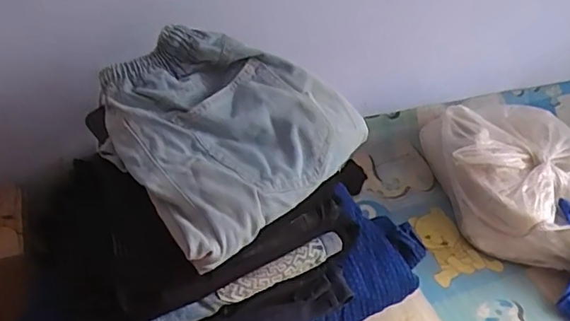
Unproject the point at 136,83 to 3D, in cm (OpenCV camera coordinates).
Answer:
(-17.5, -9.0, 63.5)

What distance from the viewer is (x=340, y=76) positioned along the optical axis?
1.21 meters

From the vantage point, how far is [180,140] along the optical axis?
591 millimetres

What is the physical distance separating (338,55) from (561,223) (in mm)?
519

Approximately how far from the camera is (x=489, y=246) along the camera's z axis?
0.95 meters

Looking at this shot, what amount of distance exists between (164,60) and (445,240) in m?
0.62

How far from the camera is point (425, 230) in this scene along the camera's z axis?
3.295 feet

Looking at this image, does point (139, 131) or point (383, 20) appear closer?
point (139, 131)

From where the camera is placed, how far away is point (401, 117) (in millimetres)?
1167

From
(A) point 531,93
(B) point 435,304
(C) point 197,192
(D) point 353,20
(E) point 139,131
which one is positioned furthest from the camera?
(A) point 531,93

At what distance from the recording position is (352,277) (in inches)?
30.85

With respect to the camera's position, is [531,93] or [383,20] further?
[531,93]

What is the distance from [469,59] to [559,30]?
0.830ft

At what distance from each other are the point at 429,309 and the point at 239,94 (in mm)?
499

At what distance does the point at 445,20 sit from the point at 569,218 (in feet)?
1.76

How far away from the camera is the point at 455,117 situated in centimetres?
101.3

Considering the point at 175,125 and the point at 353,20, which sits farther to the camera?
the point at 353,20

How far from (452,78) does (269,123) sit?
101.6 cm

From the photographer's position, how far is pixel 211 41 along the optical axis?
65.0cm

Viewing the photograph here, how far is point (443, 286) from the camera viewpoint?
0.91 m

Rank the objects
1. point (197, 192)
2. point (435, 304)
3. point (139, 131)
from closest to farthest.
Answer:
point (197, 192) < point (139, 131) < point (435, 304)

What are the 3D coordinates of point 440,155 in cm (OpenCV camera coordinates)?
(30.3, -1.0, 105.0)

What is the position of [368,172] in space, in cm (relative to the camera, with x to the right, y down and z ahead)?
(17.3, 2.4, 111.5)
